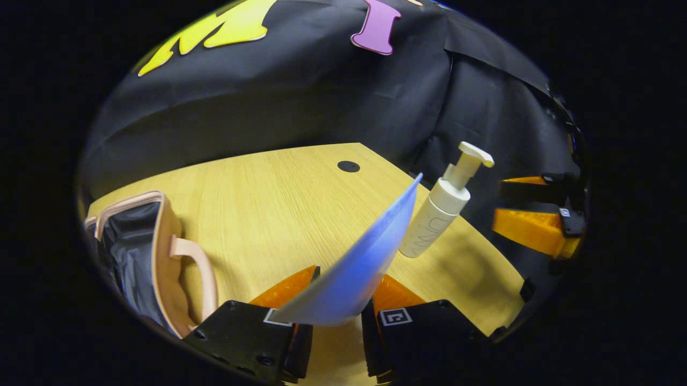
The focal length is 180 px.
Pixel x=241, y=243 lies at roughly 0.18 m from the camera.
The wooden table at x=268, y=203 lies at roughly 0.25 m from the camera.
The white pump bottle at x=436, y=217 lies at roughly 0.17 m from the camera.
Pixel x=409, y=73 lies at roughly 0.39 m from the camera.
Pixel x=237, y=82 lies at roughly 0.22 m from the camera.
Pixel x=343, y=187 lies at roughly 0.31 m from the camera.
